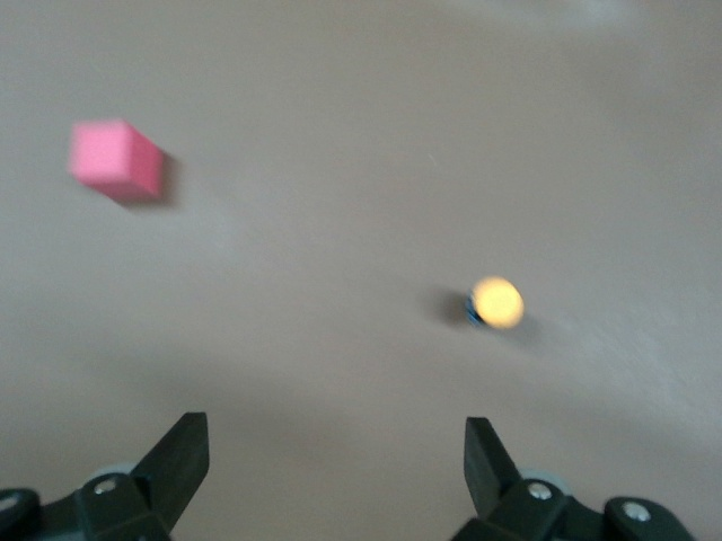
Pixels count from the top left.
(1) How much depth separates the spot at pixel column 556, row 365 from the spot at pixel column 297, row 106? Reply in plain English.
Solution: 3.0 inches farther.
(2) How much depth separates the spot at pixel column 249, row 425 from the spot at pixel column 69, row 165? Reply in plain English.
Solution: 2.9 inches farther.
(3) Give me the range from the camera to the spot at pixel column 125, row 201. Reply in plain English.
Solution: About 19.9 inches.
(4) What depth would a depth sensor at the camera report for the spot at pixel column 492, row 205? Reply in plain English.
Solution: Its depth is about 17.9 inches.
